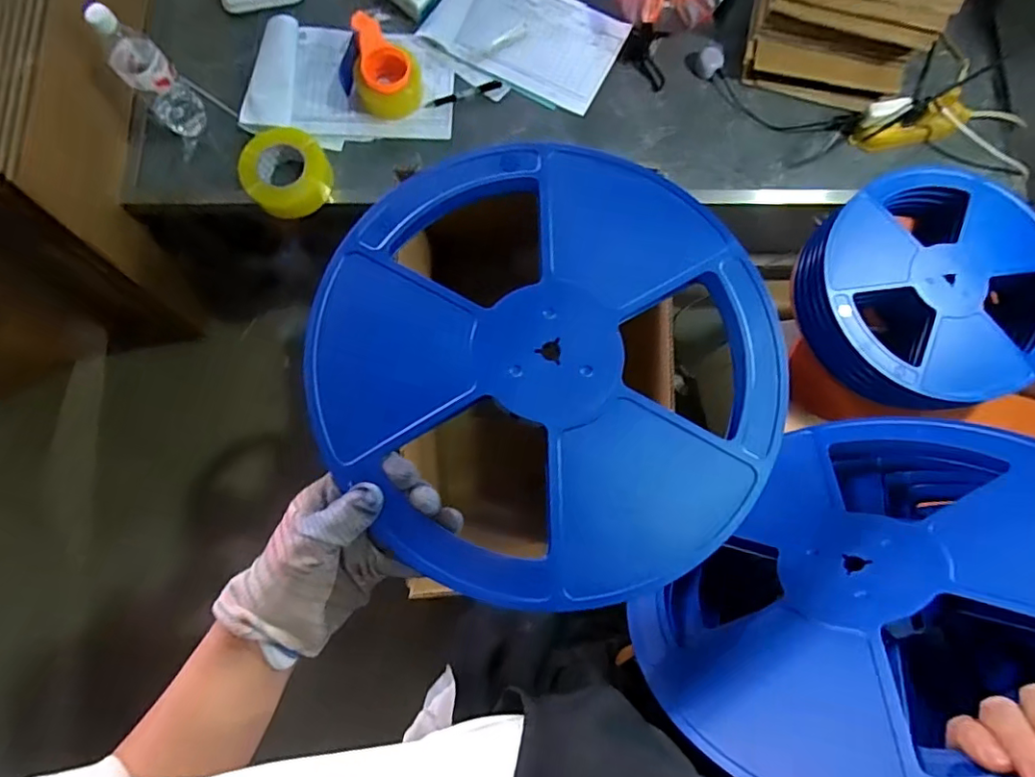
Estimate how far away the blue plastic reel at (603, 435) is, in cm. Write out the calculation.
Edges: (303, 376), (788, 376)
Real size: about 33.0 cm
Size in the image = 788 - 303 = 485 px
Focal length: about 550 px
Distance from the camera = focal length * real size / size in the image = 550 * 33.0 / 485 = 37.4 cm
